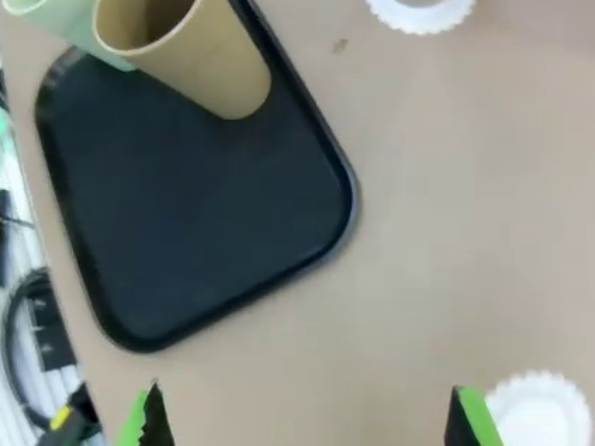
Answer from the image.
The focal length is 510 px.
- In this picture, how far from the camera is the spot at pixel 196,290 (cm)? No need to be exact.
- Looks like 43 centimeters.
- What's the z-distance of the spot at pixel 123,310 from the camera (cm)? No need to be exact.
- Maybe 44 centimeters.
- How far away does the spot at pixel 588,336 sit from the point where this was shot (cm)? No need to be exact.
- 34 centimeters.
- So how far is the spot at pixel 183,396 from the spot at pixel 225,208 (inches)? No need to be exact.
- I'd say 7 inches.
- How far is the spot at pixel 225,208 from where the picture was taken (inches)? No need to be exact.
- I'd estimate 17 inches.
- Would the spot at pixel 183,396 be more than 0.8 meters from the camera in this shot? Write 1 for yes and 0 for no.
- 0
